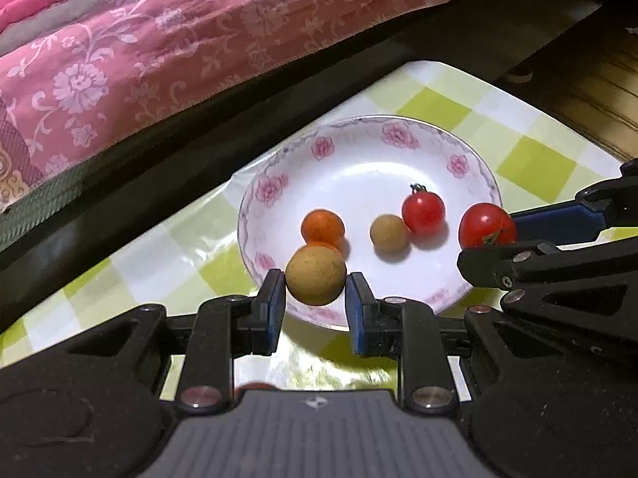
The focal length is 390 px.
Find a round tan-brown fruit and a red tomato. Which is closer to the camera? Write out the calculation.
Round tan-brown fruit: at (317, 270), depth ~ 14.1 cm
Red tomato: at (484, 226), depth ~ 16.1 cm
Compare the depths: 14.1 < 16.1
Closer to the camera: round tan-brown fruit
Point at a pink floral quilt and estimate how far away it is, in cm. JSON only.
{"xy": [117, 51], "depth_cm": 26.2}
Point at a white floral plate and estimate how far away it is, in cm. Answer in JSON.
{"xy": [355, 168], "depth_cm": 31.5}
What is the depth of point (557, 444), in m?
0.04
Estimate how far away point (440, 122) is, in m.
0.34
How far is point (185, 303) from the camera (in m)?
0.27
